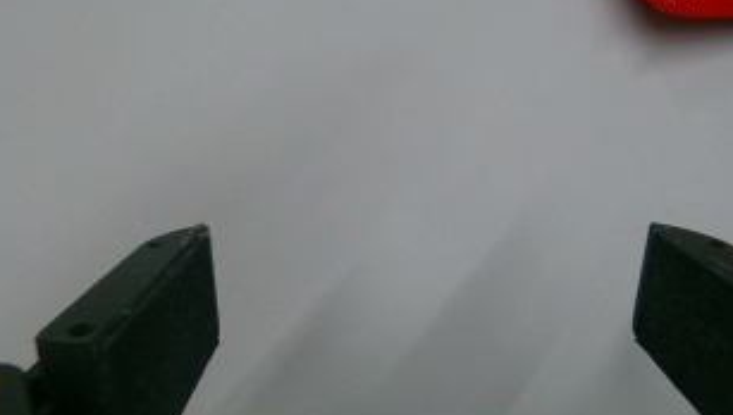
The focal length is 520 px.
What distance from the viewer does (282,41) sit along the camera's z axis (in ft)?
0.591

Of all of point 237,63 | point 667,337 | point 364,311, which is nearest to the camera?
point 667,337

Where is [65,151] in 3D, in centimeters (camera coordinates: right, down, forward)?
(-9.6, -1.8, 16.5)

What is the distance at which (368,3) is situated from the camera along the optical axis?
0.186m

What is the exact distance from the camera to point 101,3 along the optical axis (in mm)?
198

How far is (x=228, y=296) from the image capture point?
137mm

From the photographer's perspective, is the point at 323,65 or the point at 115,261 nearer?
the point at 115,261

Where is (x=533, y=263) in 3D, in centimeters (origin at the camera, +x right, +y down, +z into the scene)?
(4.4, 1.5, 13.5)

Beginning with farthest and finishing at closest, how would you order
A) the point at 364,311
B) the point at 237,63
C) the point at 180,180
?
the point at 237,63, the point at 180,180, the point at 364,311

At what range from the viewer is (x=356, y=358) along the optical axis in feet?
0.416

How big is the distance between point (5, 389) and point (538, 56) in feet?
0.529

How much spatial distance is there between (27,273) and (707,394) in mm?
163

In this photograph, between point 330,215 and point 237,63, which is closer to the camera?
point 330,215

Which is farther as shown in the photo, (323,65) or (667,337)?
(323,65)

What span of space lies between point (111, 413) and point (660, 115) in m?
0.158

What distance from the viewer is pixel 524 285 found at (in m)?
0.132

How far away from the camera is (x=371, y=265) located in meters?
0.138

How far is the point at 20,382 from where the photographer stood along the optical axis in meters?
0.062

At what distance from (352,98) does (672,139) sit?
0.095 meters

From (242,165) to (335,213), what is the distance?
0.111 ft

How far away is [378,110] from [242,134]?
0.043m

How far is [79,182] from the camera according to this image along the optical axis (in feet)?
0.522

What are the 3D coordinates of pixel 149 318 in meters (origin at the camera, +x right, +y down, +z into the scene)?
(-0.031, 0.016, 0.073)
